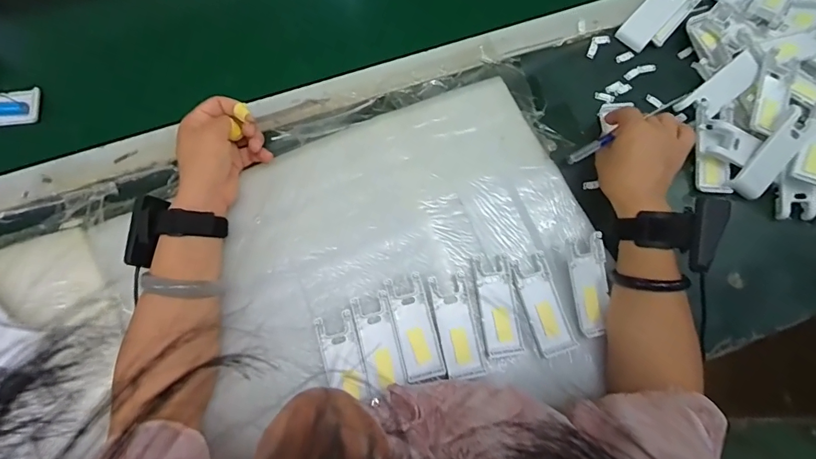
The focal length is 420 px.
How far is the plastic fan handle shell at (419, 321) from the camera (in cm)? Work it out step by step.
Opposite edges: (411, 275), (436, 378)
Actual size ≈ 11.0 cm
Size in pixels = √((436 − 411)² + (378 − 275)²) = 106 px
Depth = focal length × actual size / size in pixels = 420 × 11.0 / 106 = 43.6 cm
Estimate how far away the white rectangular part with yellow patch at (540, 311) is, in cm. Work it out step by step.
Opposite edges: (530, 255), (566, 351)
Actual size ≈ 10.9 cm
Size in pixels = √((566 − 530)² + (351 − 255)²) = 103 px
Depth = focal length × actual size / size in pixels = 420 × 10.9 / 103 = 44.4 cm
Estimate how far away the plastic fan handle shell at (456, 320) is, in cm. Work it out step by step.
Opposite edges: (434, 276), (458, 378)
Actual size ≈ 10.8 cm
Size in pixels = √((458 − 434)² + (378 − 276)²) = 105 px
Depth = focal length × actual size / size in pixels = 420 × 10.8 / 105 = 43.2 cm
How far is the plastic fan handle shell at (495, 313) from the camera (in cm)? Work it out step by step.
Opposite edges: (486, 258), (506, 357)
Actual size ≈ 10.6 cm
Size in pixels = √((506 − 486)² + (357 − 258)²) = 101 px
Depth = focal length × actual size / size in pixels = 420 × 10.6 / 101 = 44.1 cm
